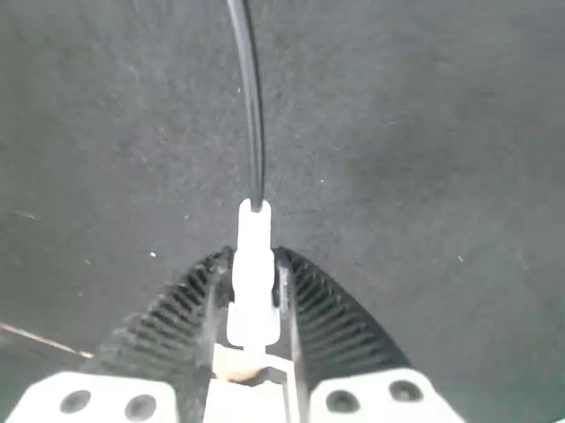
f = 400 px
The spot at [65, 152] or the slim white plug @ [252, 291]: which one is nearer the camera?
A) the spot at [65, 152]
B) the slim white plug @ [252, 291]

B)

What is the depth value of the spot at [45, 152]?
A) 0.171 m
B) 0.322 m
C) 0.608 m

A)

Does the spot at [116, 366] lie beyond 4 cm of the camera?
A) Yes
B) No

A)

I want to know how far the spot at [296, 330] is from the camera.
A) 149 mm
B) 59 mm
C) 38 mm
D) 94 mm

D)

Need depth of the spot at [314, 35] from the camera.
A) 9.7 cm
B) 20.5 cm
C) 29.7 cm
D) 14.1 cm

D)

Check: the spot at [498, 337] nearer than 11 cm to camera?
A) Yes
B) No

B)

